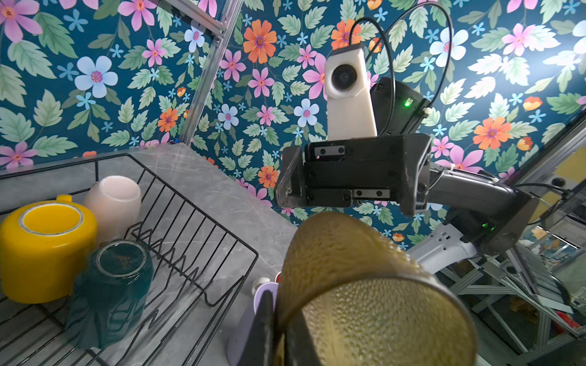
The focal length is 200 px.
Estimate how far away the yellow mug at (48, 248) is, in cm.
23.6
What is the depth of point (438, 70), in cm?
58.4
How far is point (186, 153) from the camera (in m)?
0.76
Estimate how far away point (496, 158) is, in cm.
61.0
